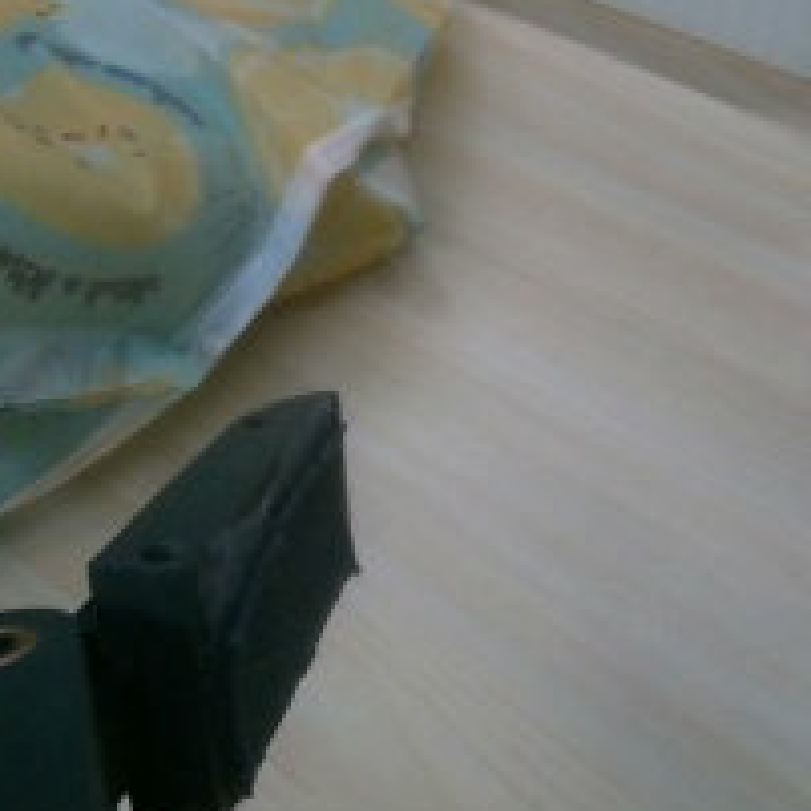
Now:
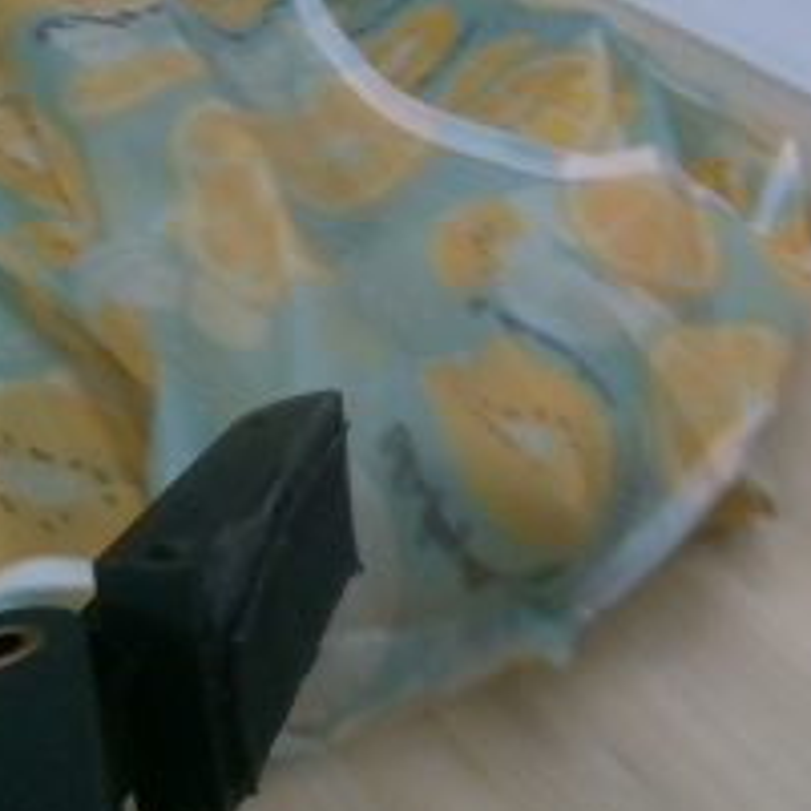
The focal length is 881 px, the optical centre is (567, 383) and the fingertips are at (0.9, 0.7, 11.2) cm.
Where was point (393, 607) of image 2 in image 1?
out of view
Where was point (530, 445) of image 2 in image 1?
[92, 160]
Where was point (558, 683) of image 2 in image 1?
[198, 415]
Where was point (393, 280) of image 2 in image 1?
out of view
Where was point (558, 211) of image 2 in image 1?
out of view
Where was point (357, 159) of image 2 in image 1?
out of view
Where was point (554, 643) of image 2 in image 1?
[182, 372]
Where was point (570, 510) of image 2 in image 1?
[143, 215]
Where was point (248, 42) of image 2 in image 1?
out of view
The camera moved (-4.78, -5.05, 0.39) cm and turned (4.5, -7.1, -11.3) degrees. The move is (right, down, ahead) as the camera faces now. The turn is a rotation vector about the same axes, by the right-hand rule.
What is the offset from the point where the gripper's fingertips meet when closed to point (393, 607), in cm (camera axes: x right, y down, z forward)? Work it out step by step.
In image 1: out of view, so can't triangulate
Estimated depth ≈ 13.1 cm
Right of the camera = (x - centre x) * depth / focal length = (393 - 567) * 13.1 / 881 = -2.6 cm
Down from the camera = (y - centre y) * depth / focal length = (607 - 383) * 13.1 / 881 = 3.3 cm
From the fingertips = (right, down, depth) - fingertips = (-2.6, 3.3, 13.1) - (0.9, 0.7, 11.2) = (-3.5, 2.6, 1.9) cm
Is that point where the fingertips would close? no
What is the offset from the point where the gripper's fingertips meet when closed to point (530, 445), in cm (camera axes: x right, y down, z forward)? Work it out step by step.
In image 1: (92, 160)
Lens distortion: small
Without the rotation = (92, 160) rotated by (-4.5, 7.1, 11.3) degrees = (273, 170)
Shift in y = 170 - 445 = -275 px
Pixels from centre = 170 - 383 = -213 px
Depth = (focal length * move down - pixels from centre * move ahead) / shift = (881 * (-5.05) - (-213) * 0.39) / (-275) = (-4449.05 - (-83.07)) / (-275) = -4365.98 / (-275) = 15.9 cm
Right of the camera = (x - centre x) * depth / focal length = (530 - 567) * 15.9 / 881 = -0.7 cm
Down from the camera = (y - centre y) * depth / focal length = (445 - 383) * 15.9 / 881 = 1.1 cm
From the fingertips = (right, down, depth) - fingertips = (-0.7, 1.1, 15.9) - (0.9, 0.7, 11.2) = (-1.6, 0.4, 4.7) cm
Is that point where the fingertips would close? no
